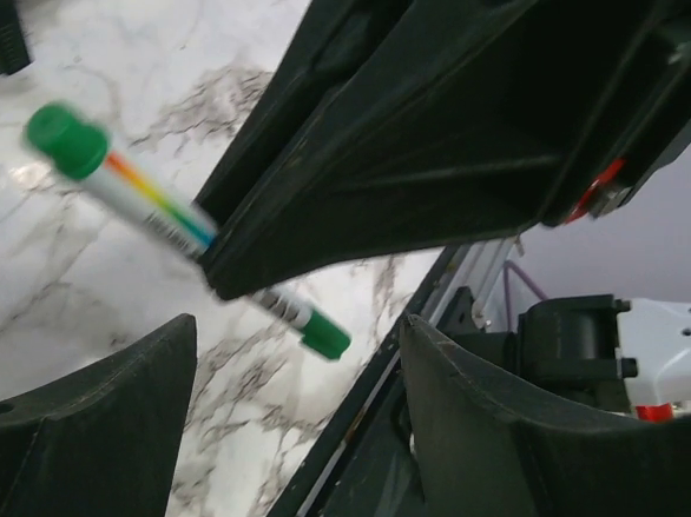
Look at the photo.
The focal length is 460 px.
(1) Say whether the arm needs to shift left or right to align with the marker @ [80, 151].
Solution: Left
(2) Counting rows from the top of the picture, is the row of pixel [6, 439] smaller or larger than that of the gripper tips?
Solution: Larger
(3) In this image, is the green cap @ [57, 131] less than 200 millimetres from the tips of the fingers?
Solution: Yes
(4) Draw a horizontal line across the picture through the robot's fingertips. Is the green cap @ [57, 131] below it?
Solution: No
